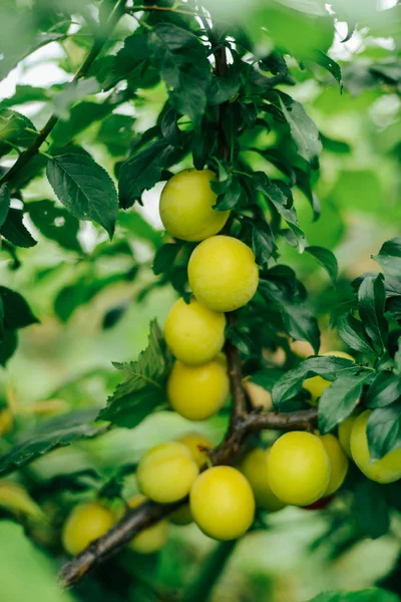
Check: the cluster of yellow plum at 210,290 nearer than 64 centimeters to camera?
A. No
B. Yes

B

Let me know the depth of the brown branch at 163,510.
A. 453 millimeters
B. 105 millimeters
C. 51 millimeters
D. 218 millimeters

A

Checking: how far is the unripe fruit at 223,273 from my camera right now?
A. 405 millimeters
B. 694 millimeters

A

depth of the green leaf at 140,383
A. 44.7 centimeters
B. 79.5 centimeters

A

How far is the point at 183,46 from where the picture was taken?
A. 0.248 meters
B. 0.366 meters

B

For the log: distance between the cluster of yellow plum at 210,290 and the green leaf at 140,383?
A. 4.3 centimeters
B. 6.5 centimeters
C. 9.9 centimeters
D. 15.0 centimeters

B

